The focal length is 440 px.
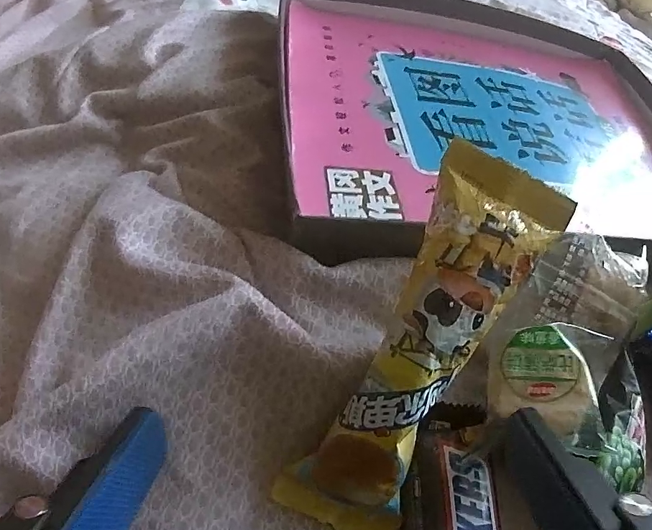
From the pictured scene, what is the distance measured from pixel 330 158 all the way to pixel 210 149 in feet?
0.178

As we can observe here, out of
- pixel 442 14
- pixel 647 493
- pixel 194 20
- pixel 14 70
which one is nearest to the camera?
pixel 647 493

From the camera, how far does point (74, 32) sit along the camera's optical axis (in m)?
0.238

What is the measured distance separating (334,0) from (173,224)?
0.230 meters

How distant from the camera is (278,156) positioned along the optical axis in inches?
7.51

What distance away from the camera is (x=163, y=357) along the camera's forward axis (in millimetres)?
111

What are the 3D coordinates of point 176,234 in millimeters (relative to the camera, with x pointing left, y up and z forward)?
(50, 10, 141)

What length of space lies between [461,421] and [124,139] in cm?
19.1

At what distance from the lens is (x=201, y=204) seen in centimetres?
17.1

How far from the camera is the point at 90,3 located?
0.880 feet

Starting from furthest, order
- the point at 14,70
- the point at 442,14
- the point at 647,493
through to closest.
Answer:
the point at 442,14 → the point at 14,70 → the point at 647,493

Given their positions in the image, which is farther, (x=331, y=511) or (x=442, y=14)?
(x=442, y=14)

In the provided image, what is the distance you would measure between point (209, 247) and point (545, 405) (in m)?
0.117

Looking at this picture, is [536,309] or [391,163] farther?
[391,163]

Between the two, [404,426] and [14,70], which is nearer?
[404,426]

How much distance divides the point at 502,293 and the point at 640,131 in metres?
0.287

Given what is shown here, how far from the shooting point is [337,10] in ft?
0.927

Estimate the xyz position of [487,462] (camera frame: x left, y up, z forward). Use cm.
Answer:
(-5.1, -6.2, 12.4)

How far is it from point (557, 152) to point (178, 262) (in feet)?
0.721

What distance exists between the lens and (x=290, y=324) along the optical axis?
12.4 cm

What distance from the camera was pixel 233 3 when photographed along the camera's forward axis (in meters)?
0.277

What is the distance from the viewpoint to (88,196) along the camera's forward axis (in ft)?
0.533

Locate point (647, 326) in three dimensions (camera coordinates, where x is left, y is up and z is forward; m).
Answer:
(-0.146, -0.026, 0.163)
